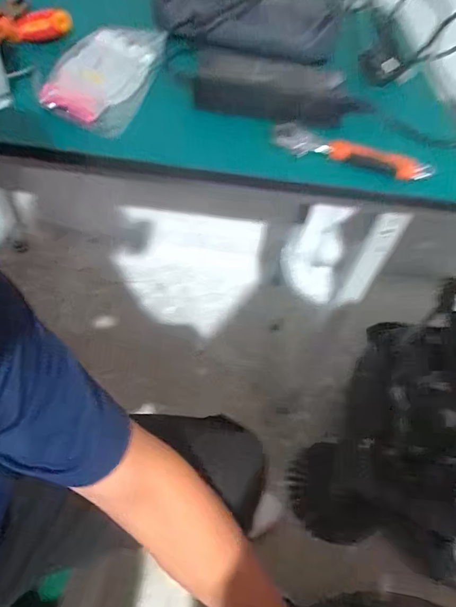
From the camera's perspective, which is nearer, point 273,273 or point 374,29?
point 374,29

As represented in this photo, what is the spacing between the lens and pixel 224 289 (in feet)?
4.339

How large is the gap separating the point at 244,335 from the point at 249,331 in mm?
17

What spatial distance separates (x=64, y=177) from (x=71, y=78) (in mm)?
712

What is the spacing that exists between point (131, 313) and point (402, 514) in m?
0.838

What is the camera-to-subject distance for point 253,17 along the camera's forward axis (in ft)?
1.968

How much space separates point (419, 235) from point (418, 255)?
7.8 cm

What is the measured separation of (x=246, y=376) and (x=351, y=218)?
552 mm

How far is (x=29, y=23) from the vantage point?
0.560 metres

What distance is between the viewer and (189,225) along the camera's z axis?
4.325 feet

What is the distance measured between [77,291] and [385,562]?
1.017 meters

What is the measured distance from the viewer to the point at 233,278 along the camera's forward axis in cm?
133.1

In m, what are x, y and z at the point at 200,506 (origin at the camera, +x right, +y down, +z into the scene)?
(-0.025, 0.185, 0.380)

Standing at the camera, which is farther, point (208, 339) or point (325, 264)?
point (325, 264)

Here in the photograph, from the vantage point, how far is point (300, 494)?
94.9 cm

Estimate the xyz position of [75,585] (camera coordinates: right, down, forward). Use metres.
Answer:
(-0.329, 0.608, 0.896)

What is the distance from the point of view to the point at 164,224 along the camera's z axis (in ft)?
4.347

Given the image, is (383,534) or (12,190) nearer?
(383,534)

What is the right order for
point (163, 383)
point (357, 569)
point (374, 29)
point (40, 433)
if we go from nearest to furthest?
point (40, 433), point (374, 29), point (357, 569), point (163, 383)

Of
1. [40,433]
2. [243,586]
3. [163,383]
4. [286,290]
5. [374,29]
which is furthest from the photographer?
[286,290]

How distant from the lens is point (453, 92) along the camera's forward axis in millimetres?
862

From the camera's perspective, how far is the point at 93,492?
0.355 metres

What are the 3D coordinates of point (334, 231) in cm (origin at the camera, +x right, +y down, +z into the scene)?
(32.9, -22.1, 128.0)
